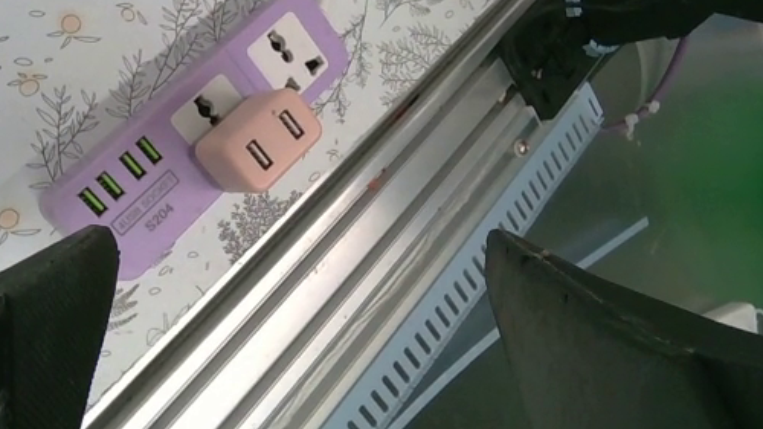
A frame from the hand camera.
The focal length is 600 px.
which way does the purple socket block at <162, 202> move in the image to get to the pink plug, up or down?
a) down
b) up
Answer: b
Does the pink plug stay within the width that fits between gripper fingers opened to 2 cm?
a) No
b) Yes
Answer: a
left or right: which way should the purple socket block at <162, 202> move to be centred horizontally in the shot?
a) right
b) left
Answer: a
